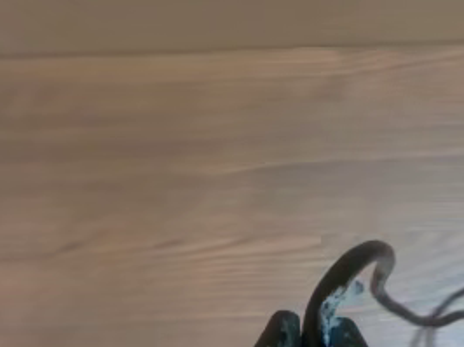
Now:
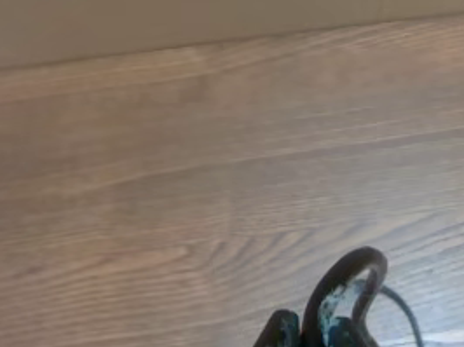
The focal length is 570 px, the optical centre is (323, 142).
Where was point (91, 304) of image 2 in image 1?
[230, 281]
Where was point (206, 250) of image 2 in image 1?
[342, 241]
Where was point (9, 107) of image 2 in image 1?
[154, 87]
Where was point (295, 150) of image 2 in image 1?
[429, 154]
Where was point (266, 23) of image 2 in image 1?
[403, 30]
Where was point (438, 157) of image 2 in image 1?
out of view
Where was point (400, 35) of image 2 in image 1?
out of view
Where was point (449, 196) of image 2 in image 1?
out of view
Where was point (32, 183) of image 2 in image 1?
[174, 161]
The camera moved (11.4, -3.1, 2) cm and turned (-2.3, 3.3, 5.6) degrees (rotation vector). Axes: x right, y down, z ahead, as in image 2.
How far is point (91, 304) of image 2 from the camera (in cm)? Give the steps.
Same point in image 1: (230, 281)
Lens distortion: small
With the camera's turn undone = (230, 281) rotated by (2.3, -3.3, -5.6) degrees = (210, 268)
Parallax in x = 210 − 91 = 119 px
Pixels from centre = 210 − 323 = -113 px
Depth = (focal length × move right − pixels from centre × move ahead) / parallax = (570 × 11.4 − (-113) × 2) / 119 = (6498 − (-226)) / 119 = 6724 / 119 = 56.5 cm
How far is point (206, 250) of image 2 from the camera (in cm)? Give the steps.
Same point in image 1: (342, 241)
Lens distortion: small
With the camera's turn undone = (342, 241) rotated by (2.3, -3.3, -5.6) degrees = (318, 217)
Parallax in x = 318 − 206 = 112 px
Pixels from centre = 318 − 323 = -5 px
Depth = (focal length × move right − pixels from centre × move ahead) / parallax = (570 × 11.4 − (-5) × 2) / 112 = (6498 − (-10)) / 112 = 6508 / 112 = 58.1 cm
